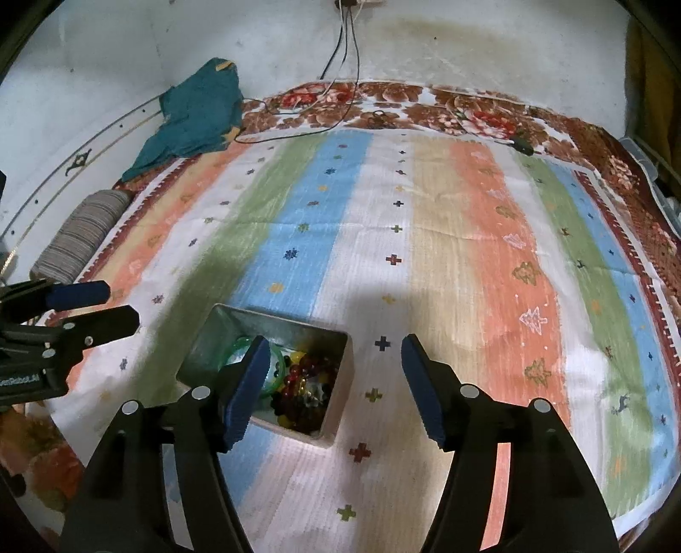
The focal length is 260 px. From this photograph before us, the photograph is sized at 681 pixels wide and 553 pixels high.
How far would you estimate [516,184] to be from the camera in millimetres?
425

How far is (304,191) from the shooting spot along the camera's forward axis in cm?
45.5

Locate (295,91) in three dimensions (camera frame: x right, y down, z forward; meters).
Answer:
(-0.170, -0.719, 0.812)

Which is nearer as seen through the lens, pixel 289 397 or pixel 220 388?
pixel 220 388

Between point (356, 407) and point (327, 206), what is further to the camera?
point (327, 206)

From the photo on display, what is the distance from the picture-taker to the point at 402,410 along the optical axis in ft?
0.698

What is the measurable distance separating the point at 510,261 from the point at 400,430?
0.263 meters

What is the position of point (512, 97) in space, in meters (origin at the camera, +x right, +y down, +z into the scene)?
(0.627, -0.655, 0.622)

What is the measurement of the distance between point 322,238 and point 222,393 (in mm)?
311

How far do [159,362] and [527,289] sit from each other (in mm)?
475

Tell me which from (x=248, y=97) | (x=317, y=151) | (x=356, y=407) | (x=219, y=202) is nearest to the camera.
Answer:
(x=356, y=407)

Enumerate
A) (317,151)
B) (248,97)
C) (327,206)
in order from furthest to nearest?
(248,97), (317,151), (327,206)

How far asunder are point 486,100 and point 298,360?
37.12 inches

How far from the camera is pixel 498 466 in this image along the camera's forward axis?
0.160 meters

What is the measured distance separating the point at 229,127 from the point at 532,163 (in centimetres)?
92.2

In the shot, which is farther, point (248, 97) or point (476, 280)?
point (248, 97)

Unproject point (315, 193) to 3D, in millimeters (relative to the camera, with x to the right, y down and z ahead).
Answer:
(-43, -149, 447)

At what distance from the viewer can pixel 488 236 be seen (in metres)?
0.337

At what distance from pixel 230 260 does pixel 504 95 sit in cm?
102.0

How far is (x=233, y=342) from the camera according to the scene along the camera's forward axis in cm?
26.7

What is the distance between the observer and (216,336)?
9.43 inches

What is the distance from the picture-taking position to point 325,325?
0.286m

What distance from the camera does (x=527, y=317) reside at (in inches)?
10.03
